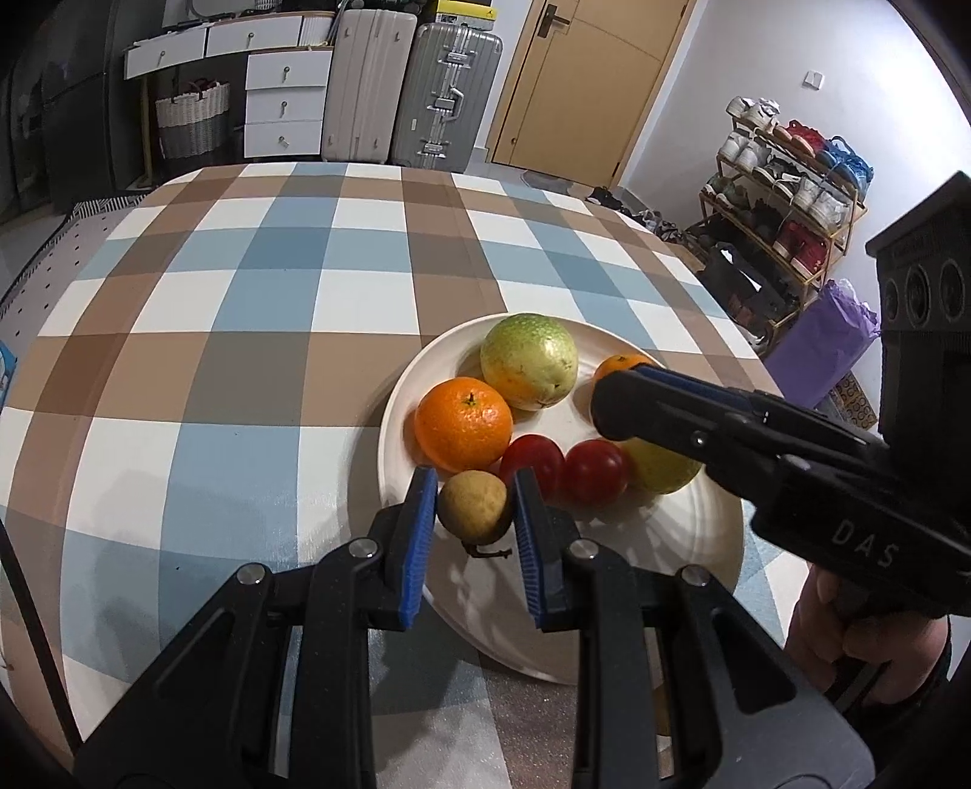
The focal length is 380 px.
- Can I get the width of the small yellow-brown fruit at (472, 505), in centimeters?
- ~2.5 cm
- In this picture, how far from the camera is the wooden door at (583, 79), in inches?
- ~62.6 in
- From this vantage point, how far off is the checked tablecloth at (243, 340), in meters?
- ~0.185 m
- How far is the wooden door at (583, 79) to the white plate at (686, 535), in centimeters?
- ~238.3 cm
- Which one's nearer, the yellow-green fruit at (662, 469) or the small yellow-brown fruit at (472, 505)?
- the small yellow-brown fruit
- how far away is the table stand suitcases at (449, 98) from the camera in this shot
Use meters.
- ~1.191 m
